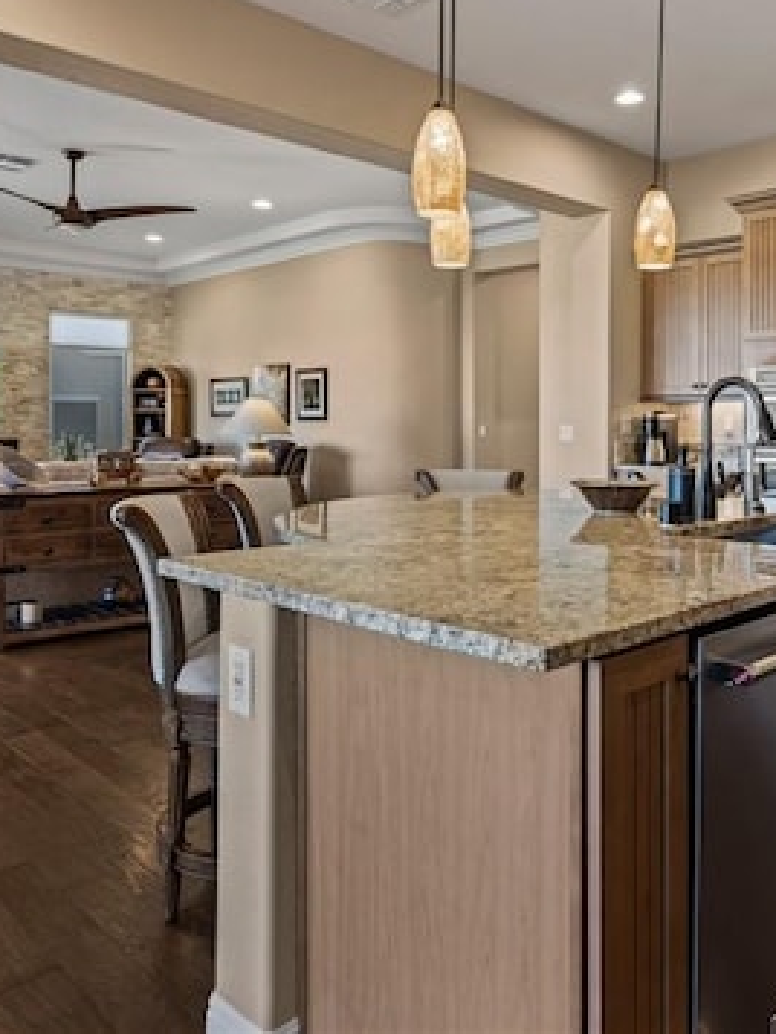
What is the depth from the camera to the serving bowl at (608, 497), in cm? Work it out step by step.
Edges: (572, 483), (653, 486)
Actual size across the line of sight: about 25.1 cm
Size in pixels = sqrt((653 - 572)^2 + (486 - 483)^2) = 81 px
Focal length: about 880 px
Distance = focal length * actual size / size in pixels = 880 * 25.1 / 81 = 272.7 cm
